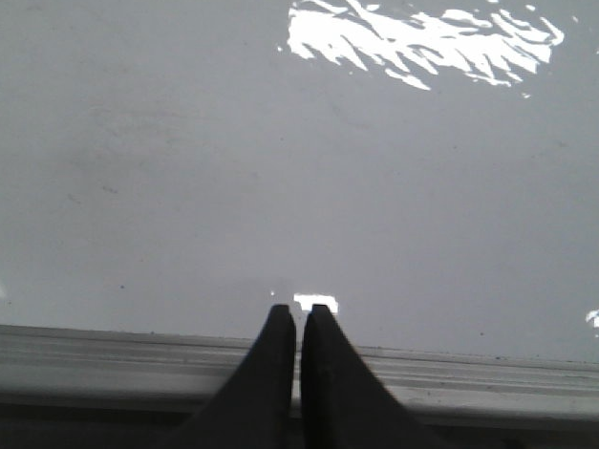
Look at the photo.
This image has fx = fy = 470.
Need depth of point (290, 267) from the camera.
(1) 8cm (2) 4cm (3) 17cm (4) 2cm
3
Checking: how far is point (39, 213) from my camera right now?
(1) 24cm (2) 8cm (3) 11cm (4) 17cm
4
how far is it point (335, 296) to point (415, 389)
(1) 4cm (2) 7cm (3) 13cm
1
What's the depth to point (415, 389)?
(1) 6cm (2) 26cm (3) 16cm (4) 10cm
3
